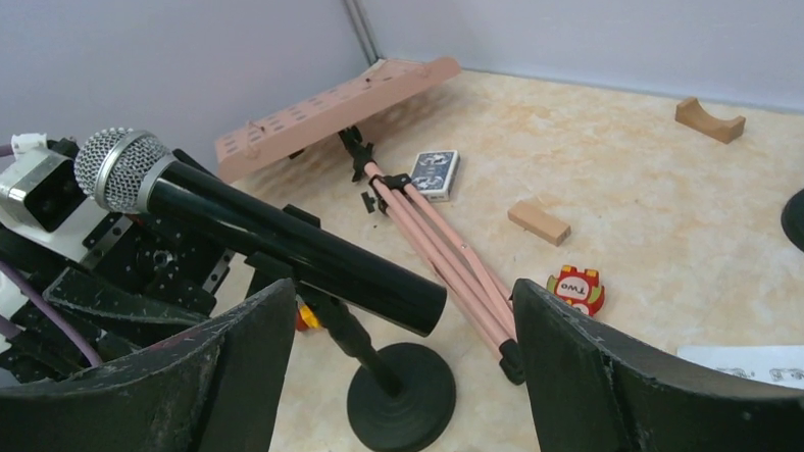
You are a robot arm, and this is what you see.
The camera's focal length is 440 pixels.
(1) depth check: moving the black round-based mic holder seen at (x=399, y=422) to the dark microphone seen at (x=129, y=173), does it go closer to the camera or farther from it?
Solution: Closer.
(2) The dark microphone seen at (x=129, y=173) is the target. Which way does the black round-based mic holder seen at (x=399, y=422) have to move in the image to reach it, right or left?
Solution: Left.
